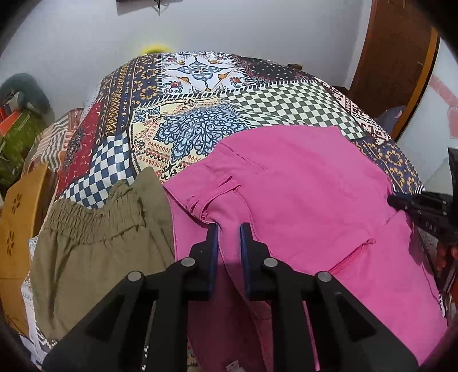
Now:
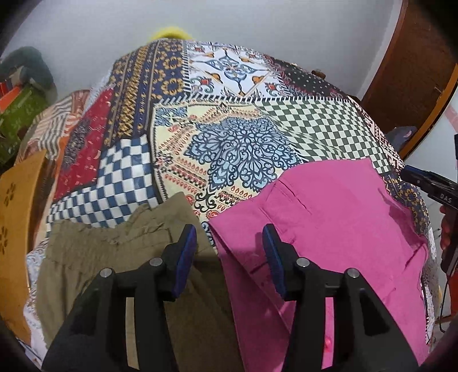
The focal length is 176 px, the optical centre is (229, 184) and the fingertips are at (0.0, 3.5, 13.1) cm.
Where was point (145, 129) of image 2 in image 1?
[126, 127]
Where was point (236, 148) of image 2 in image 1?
[192, 127]
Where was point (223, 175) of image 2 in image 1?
[182, 149]
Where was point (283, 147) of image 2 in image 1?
[233, 120]
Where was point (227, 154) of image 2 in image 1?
[184, 132]
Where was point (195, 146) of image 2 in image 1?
[161, 131]
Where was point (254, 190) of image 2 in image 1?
[205, 155]
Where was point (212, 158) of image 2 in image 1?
[174, 138]
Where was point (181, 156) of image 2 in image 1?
[151, 141]
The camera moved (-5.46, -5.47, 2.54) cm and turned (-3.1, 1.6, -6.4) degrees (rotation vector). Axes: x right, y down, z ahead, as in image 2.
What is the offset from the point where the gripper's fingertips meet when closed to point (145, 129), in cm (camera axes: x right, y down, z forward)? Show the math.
In image 1: (126, 127)
Lens distortion: too large to triangulate
Depth ≈ 21.6 cm
Right of the camera ≈ -11.7 cm
Down from the camera ≈ -7.6 cm
Offset = (right, down, depth) - fingertips = (-11.7, -7.6, 21.6) - (0.0, 3.5, 13.1) = (-11.7, -11.1, 8.5) cm
Would closing now pinch that exact spot? no
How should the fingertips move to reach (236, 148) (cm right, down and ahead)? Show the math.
In image 1: (192, 127)
Lens distortion: small
Corrected for the turn = (192, 127) rotated by (3.1, -1.6, 6.4) degrees = (193, 112)
Disparity in x = 193 - 236 = -43 px
Pixels from centre = 193 - 229 = -36 px
Depth = (focal length * move right - pixels from centre * move ahead) / disparity = (176 * (-5.46) - (-36) * 2.54) / (-43) = (-960.96 - (-91.44)) / (-43) = -869.52 / (-43) = 20.2 cm
Right of the camera = (x - centre x) * depth / focal length = (236 - 229) * 20.2 / 176 = 0.8 cm
Down from the camera = (y - centre y) * depth / focal length = (148 - 184) * 20.2 / 176 = -4.1 cm
Offset = (right, down, depth) - fingertips = (0.8, -4.1, 20.2) - (0.0, 3.5, 13.1) = (0.8, -7.6, 7.1) cm
Would closing now pinch that exact spot? no
